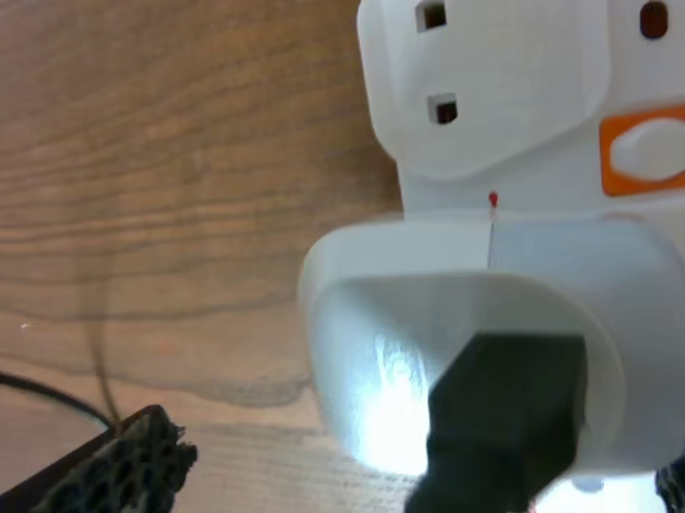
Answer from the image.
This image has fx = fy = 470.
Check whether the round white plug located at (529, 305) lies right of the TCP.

Yes.

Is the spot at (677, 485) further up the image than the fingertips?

No.

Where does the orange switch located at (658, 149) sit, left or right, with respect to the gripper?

Right.

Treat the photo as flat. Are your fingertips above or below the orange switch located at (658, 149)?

Below.

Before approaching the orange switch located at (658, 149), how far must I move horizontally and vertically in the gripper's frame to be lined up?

5.0 cm right, 5.3 cm up.

